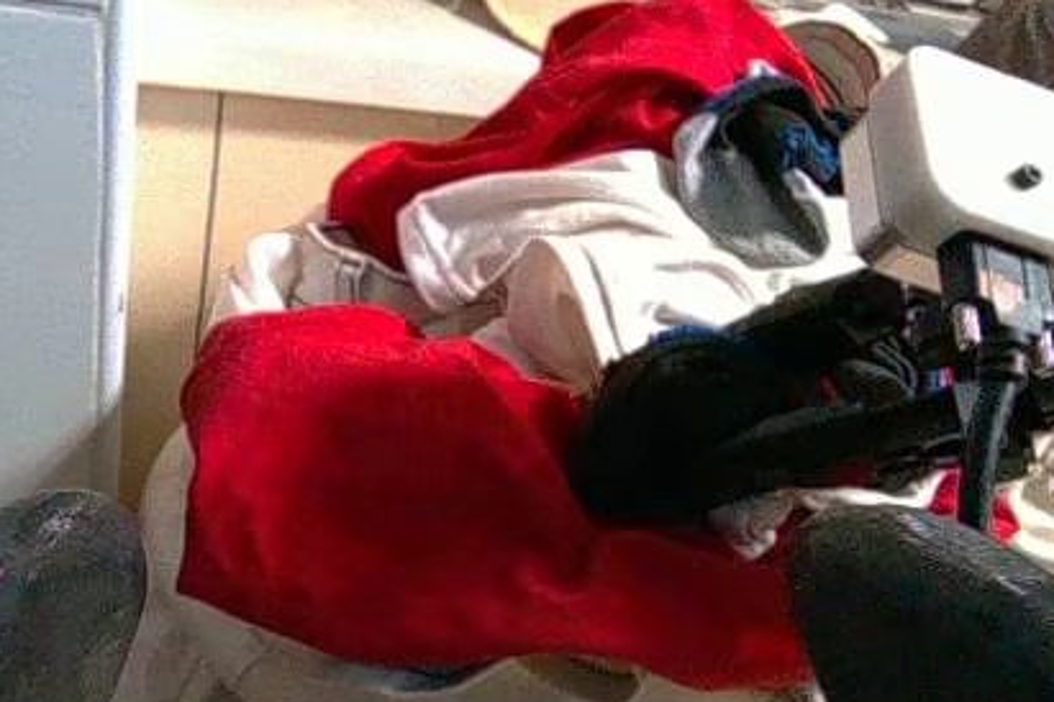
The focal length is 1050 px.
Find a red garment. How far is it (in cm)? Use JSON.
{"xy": [629, 65], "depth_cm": 40.8}
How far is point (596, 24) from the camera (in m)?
0.476
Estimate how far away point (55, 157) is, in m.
0.352
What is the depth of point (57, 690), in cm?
8.3
